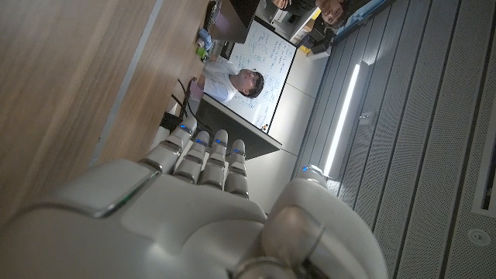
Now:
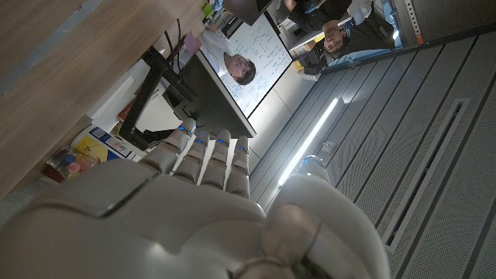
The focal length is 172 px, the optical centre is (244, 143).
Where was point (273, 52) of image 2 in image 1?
[274, 49]
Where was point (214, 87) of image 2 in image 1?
[227, 119]
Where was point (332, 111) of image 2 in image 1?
[358, 79]
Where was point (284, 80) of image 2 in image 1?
[295, 69]
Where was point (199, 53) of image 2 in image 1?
[205, 96]
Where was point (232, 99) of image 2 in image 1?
[247, 123]
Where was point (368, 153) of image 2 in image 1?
[417, 108]
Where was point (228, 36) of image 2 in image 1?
[228, 57]
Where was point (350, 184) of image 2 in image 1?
[408, 150]
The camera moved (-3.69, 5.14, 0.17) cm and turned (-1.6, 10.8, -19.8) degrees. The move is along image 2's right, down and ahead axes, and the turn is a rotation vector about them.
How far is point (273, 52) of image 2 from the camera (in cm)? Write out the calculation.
In image 1: (274, 49)
Lens distortion: small, but non-square pixels can throw off triangulation
Depth ≈ 239.1 cm
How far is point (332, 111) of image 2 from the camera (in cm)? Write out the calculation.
In image 1: (358, 79)
Lens distortion: small, but non-square pixels can throw off triangulation
Depth ≈ 211.3 cm
